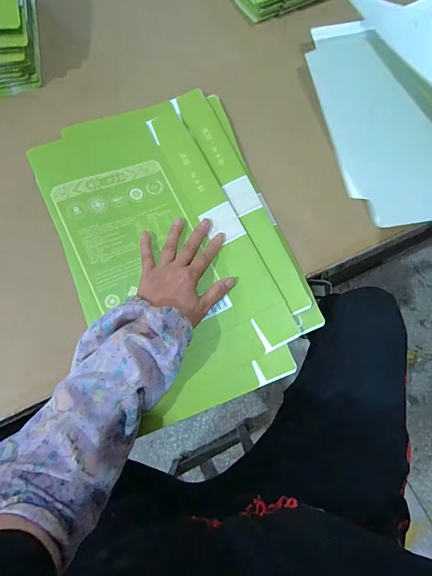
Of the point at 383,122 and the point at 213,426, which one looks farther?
the point at 213,426

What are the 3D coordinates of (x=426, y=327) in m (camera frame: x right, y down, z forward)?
(0.771, 0.146, 1.170)

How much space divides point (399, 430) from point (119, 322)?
366 mm

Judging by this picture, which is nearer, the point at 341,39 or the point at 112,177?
the point at 112,177

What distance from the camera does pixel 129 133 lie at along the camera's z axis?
47.9 cm

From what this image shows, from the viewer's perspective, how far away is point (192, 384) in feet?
1.28

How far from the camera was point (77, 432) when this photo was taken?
304 mm

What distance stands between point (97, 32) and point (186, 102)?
0.24 m

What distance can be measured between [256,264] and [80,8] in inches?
22.66

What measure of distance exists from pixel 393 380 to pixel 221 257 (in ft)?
0.90

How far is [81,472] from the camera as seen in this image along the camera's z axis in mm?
293

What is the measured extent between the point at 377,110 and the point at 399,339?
1.376 ft

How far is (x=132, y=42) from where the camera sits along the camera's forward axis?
578 millimetres

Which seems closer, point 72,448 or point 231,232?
point 72,448

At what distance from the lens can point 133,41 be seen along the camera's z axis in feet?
1.90

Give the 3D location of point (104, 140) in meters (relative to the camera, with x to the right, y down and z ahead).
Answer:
(-0.162, -0.216, 0.466)

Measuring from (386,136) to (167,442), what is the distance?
1036 millimetres

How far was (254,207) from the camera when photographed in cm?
44.8

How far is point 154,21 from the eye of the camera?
0.59 metres

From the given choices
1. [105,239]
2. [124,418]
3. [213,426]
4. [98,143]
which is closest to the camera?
[124,418]

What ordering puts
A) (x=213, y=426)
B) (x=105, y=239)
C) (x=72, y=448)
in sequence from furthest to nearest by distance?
(x=213, y=426)
(x=105, y=239)
(x=72, y=448)

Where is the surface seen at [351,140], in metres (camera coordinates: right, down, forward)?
(0.265, -0.288, 0.623)

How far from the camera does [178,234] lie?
43.5 centimetres
